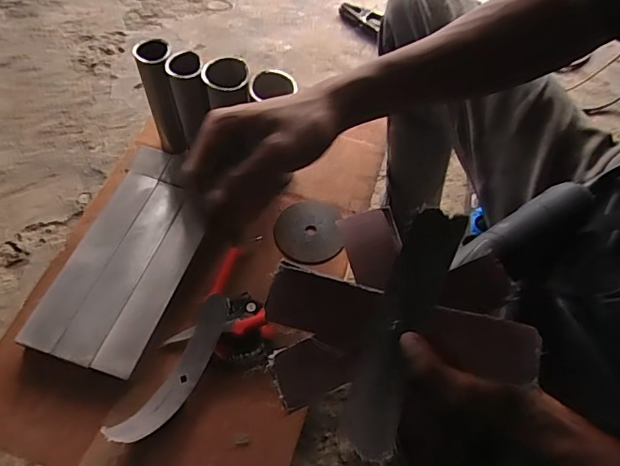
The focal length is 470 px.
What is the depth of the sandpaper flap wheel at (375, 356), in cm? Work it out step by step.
Opposite edges: (269, 289), (536, 374)
True span ≈ 22.9 cm
Span in the image = √((536 - 269)² + (374 - 289)²) = 280 px
Distance from the camera = focal length · true span / span in the image = 470 · 22.9 / 280 = 38.4 cm
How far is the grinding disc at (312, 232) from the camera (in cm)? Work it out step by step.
Opposite edges: (273, 232), (341, 232)
True span ≈ 9.7 cm
Span in the image = 341 - 273 = 68 px
Distance from the camera = focal length · true span / span in the image = 470 · 9.7 / 68 = 67.0 cm
